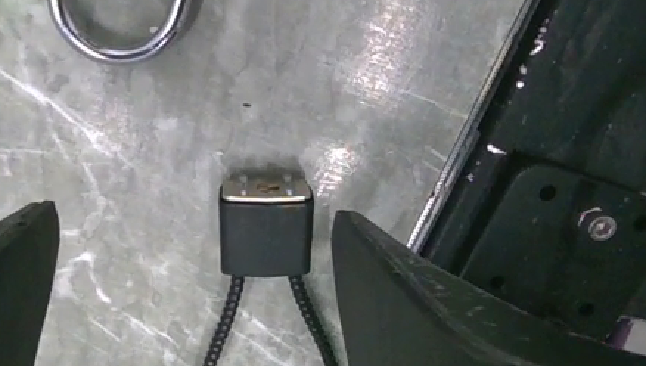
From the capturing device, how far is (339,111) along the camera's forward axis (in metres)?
0.233

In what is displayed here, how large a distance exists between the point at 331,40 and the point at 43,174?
0.116m

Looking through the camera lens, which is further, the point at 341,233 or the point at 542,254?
the point at 542,254

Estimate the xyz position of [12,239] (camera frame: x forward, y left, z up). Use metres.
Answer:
(0.109, 0.056, -0.011)

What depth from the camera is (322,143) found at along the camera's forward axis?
0.777ft

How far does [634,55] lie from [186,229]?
0.173 m

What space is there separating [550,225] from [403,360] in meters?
0.178

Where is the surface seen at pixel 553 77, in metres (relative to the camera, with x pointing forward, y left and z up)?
(0.239, -0.080, 0.038)

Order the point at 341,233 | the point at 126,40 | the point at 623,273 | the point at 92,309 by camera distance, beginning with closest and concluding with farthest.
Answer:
the point at 341,233, the point at 126,40, the point at 92,309, the point at 623,273

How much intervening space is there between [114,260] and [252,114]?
8.0cm

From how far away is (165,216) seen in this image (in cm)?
23.9

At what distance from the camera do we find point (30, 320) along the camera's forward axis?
0.398 ft

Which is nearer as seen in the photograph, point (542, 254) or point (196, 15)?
point (196, 15)

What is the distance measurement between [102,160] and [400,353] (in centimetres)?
16.2

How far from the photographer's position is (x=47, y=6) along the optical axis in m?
0.196

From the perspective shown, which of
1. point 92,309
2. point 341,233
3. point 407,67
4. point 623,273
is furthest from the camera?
point 623,273

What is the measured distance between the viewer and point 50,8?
19.1cm

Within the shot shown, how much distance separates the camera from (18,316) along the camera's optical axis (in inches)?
4.47

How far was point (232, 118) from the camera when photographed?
22.7 cm

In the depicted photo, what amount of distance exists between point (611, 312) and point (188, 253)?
0.562ft

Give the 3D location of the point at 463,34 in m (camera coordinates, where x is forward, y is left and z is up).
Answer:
(0.229, -0.048, 0.052)

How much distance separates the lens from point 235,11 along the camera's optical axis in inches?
8.34

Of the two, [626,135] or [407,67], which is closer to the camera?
[407,67]
